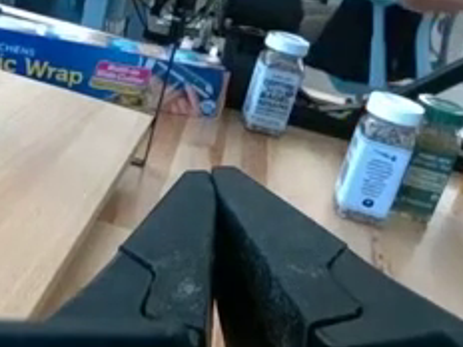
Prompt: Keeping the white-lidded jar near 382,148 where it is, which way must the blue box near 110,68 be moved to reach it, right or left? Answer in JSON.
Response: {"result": "right"}

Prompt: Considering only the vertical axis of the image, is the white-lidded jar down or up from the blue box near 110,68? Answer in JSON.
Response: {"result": "down"}

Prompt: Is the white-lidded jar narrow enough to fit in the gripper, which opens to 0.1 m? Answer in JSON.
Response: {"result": true}

